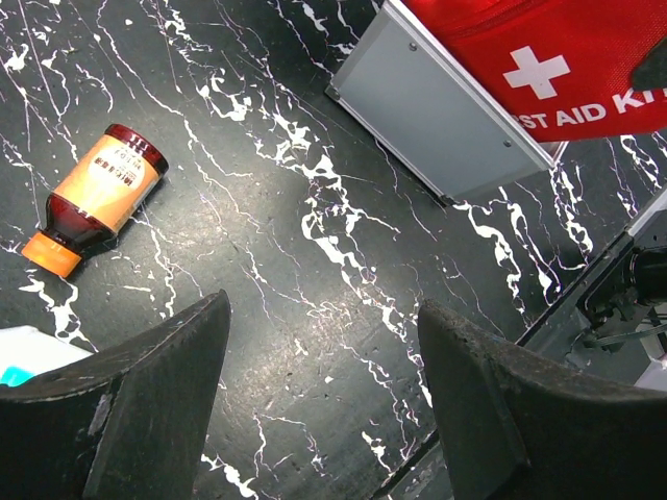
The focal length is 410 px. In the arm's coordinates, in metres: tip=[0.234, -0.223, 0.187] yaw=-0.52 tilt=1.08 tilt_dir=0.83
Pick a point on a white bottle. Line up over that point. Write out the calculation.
White bottle: pixel (31, 353)
Going straight down, the gripper lands at: (238, 314)
Gap right in the image ~ -0.122 m
Gap up in the image ~ -0.025 m
Image right, in the arm's axes = (cos(yaw), sin(yaw)) = (cos(-0.52), sin(-0.52)) = (0.868, -0.497)
Image up, in the arm's axes = (-sin(yaw), cos(yaw)) = (0.497, 0.868)
Move = gap right * image right + gap up * image up = -0.122 * (0.868, -0.497) + (-0.025) * (0.497, 0.868) = (-0.118, 0.039) m
Goal = tip + move = (0.234, -0.223) + (-0.118, 0.039) = (0.116, -0.184) m
Length of the move = sqrt((-0.118)**2 + 0.039**2) = 0.124 m
Lined up before moving (within 0.02 m)? 0.124 >= 0.02, so no
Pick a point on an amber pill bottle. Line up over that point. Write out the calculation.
Amber pill bottle: pixel (112, 179)
Going straight down, the gripper lands at: (238, 314)
Gap right in the image ~ -0.088 m
Gap up in the image ~ 0.080 m
Image right, in the arm's axes = (cos(yaw), sin(yaw)) = (cos(-0.52), sin(-0.52)) = (0.868, -0.497)
Image up, in the arm's axes = (-sin(yaw), cos(yaw)) = (0.497, 0.868)
Move = gap right * image right + gap up * image up = -0.088 * (0.868, -0.497) + 0.080 * (0.497, 0.868) = (-0.037, 0.113) m
Goal = tip + move = (0.234, -0.223) + (-0.037, 0.113) = (0.197, -0.110) m
Length of the move = sqrt((-0.037)**2 + 0.113**2) = 0.119 m
Lined up before moving (within 0.02 m)? 0.119 >= 0.02, so no
